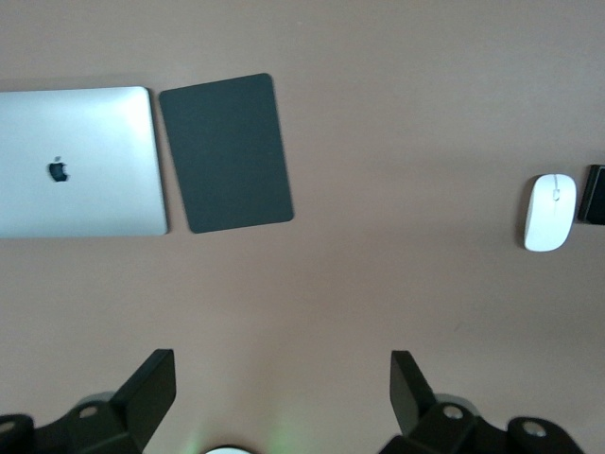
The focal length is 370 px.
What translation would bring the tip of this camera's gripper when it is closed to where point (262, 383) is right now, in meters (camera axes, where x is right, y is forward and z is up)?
(-0.064, 0.466, -0.201)

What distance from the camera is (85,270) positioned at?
585 mm

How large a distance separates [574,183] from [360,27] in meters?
0.36

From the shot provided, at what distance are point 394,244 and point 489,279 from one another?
0.521 feet

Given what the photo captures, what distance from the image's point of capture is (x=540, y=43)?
0.47m

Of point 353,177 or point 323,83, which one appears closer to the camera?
point 323,83

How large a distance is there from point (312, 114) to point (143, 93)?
0.765 feet

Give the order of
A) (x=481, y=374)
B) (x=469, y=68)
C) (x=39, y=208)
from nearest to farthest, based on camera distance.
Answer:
(x=469, y=68) → (x=39, y=208) → (x=481, y=374)

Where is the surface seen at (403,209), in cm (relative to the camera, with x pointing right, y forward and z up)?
(14.3, 53.6, 3.2)

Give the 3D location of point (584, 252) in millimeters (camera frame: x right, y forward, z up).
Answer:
(418, 544, -31)

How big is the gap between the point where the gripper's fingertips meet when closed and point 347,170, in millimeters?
395

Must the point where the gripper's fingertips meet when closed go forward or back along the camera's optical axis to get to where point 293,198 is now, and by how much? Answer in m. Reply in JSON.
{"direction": "forward", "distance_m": 0.373}

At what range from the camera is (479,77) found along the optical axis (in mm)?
483

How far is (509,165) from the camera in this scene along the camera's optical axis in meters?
0.51

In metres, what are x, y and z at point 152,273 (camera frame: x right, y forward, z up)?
(-0.243, 0.581, -0.068)

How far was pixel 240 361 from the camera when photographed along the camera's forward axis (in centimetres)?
62.0

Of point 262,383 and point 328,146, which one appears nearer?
point 328,146

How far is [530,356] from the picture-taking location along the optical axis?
594mm

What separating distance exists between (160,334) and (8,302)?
0.845 ft

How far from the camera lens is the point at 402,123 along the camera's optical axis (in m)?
0.50

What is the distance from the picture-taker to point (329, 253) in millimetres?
559

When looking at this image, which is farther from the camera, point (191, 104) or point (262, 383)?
point (262, 383)

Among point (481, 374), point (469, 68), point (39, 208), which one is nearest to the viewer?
point (469, 68)

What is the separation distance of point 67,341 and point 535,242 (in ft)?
2.52

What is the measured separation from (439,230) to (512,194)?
0.375ft

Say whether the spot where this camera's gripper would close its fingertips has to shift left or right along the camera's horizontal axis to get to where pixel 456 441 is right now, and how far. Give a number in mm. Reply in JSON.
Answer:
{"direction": "right", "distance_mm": 49}

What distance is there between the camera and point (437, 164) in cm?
51.6
